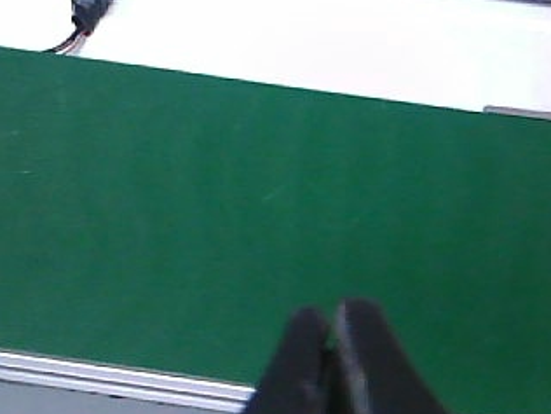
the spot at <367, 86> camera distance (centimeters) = 49.6
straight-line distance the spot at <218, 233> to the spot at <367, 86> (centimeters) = 18.7
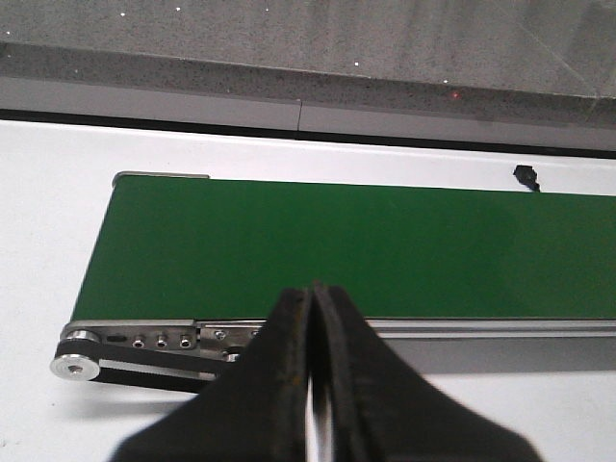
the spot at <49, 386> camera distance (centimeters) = 33.2
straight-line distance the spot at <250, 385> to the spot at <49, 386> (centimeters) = 32.6
